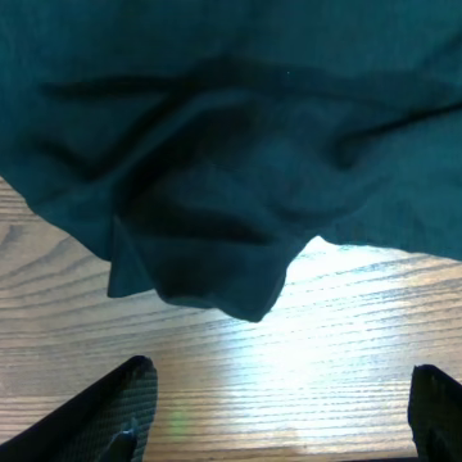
Does the hand's line of travel pass the dark cloth near column 212, row 130 at a distance of 0.02 metres or less? Write 1 for yes and 0 for no. -> 0
Looking down the gripper's axis, how far ahead of the tips is the dark cloth near column 212, row 130, in meters? -> 0.116 metres
